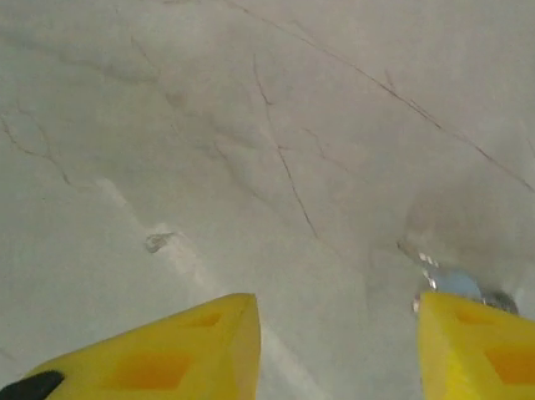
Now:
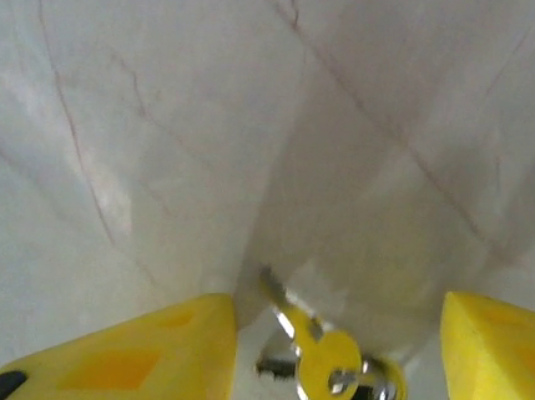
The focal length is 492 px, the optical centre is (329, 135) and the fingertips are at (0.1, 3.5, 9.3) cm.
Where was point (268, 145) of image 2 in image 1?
[392, 160]
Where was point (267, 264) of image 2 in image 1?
[403, 236]
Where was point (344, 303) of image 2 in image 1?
[457, 254]
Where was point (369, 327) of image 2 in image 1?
[479, 269]
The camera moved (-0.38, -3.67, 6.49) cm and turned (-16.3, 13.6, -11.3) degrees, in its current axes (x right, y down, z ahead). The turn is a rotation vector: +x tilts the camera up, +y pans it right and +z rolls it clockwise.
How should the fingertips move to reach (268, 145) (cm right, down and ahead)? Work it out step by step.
Same point in image 1: (392, 160)
Lens distortion: small
Without the rotation = (392, 160) rotated by (16.3, -13.6, 11.3) degrees = (283, 19)
Parallax in y = 19 - 145 = -126 px
Pixels from centre = 19 - 135 = -116 px
Depth = (focal length * move down - pixels from centre * move ahead) / parallax = (492 * (-3.67) - (-116) * 6.49) / (-126) = (-1805.64 - (-752.84)) / (-126) = -1052.8 / (-126) = 8.4 cm
Right of the camera = (x - centre x) * depth / focal length = (268 - 329) * 8.4 / 492 = -1.0 cm
Down from the camera = (y - centre y) * depth / focal length = (145 - 135) * 8.4 / 492 = 0.2 cm
Offset = (right, down, depth) - fingertips = (-1.0, 0.2, 8.4) - (0.1, 3.5, 9.3) = (-1.1, -3.3, -0.9) cm
Between the fingers? no
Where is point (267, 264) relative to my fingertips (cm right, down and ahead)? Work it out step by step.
Same point in image 1: (403, 236)
Lens distortion: small
Without the rotation = (403, 236) rotated by (16.3, -13.6, 11.3) degrees = (278, 95)
Parallax in y = 95 - 264 = -169 px
Pixels from centre = 95 - 135 = -40 px
Depth = (focal length * move down - pixels from centre * move ahead) / parallax = (492 * (-3.67) - (-40) * 6.49) / (-169) = (-1805.64 - (-259.6)) / (-169) = -1546.04 / (-169) = 9.1 cm
Right of the camera = (x - centre x) * depth / focal length = (267 - 329) * 9.1 / 492 = -1.1 cm
Down from the camera = (y - centre y) * depth / focal length = (264 - 135) * 9.1 / 492 = 2.4 cm
Offset = (right, down, depth) - fingertips = (-1.1, 2.4, 9.1) - (0.1, 3.5, 9.3) = (-1.2, -1.1, -0.2) cm
Between the fingers? maybe
